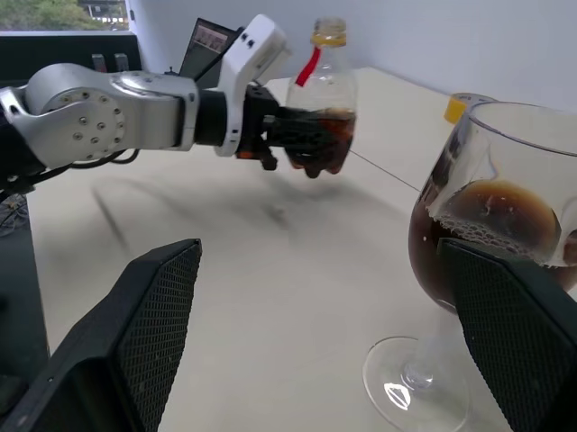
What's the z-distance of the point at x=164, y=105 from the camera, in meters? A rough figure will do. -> 0.29m
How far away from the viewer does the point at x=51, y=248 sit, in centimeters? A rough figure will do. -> 32cm
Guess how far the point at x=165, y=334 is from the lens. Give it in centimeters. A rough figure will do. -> 7cm
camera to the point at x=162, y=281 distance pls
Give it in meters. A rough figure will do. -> 0.08m
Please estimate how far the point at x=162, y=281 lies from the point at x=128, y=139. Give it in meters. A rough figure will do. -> 0.25m
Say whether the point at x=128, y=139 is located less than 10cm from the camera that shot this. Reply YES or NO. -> NO
